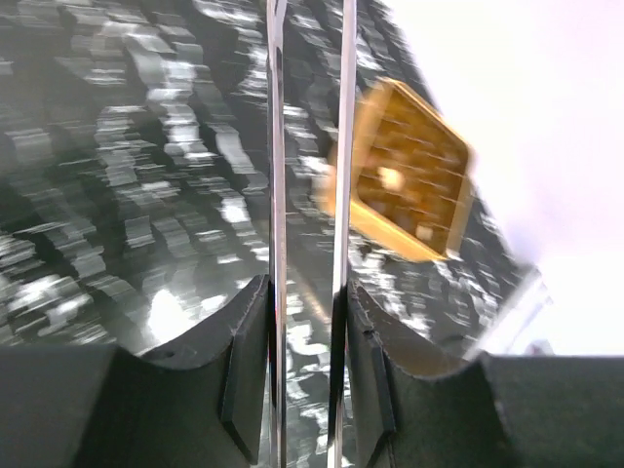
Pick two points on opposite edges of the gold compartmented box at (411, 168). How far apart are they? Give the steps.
Actual size ≈ 22.1 cm
Endpoints: (409, 259), (414, 92)
Size in pixels = √((414 - 409)² + (259 - 92)²) = 167 px
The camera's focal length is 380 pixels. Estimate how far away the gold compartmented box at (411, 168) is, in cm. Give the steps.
Depth = focal length × actual size / size in pixels = 380 × 22.1 / 167 = 50.3 cm
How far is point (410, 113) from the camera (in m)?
0.51
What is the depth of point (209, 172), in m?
0.41
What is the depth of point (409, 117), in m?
0.51
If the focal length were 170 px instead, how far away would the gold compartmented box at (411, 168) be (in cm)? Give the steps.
Depth = focal length × actual size / size in pixels = 170 × 22.1 / 167 = 22.5 cm
